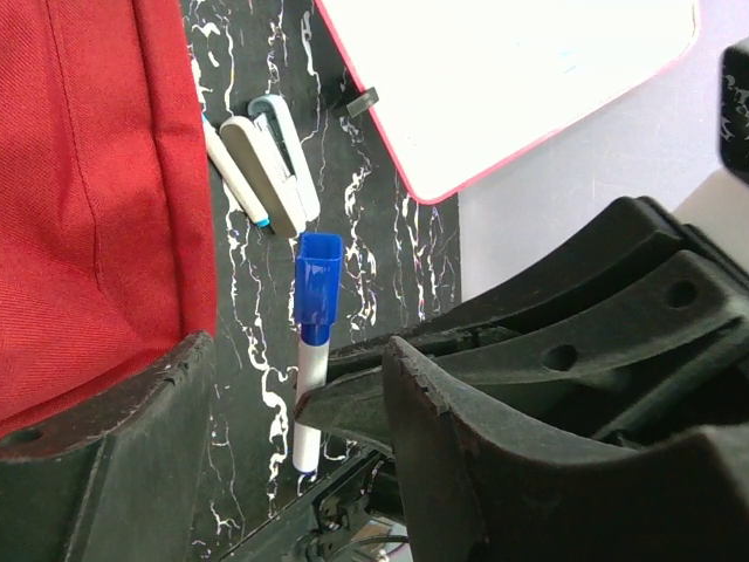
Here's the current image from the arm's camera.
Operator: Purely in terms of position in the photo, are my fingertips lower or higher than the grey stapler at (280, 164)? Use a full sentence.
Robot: In the photo, the fingertips appear lower than the grey stapler at (280, 164).
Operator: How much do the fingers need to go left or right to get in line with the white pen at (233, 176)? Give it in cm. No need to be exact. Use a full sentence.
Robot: To line the gripper up with the white pen at (233, 176), it needs to move 5 cm to the left.
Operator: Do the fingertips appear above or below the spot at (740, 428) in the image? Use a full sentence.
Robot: In the image, the fingertips are above the spot at (740, 428).
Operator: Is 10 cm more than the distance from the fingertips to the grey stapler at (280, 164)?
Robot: No.
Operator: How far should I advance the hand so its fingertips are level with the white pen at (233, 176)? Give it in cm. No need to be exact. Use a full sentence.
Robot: Moving straight along its axis, the tool tip reaches the level of the white pen at (233, 176) after 22 cm.
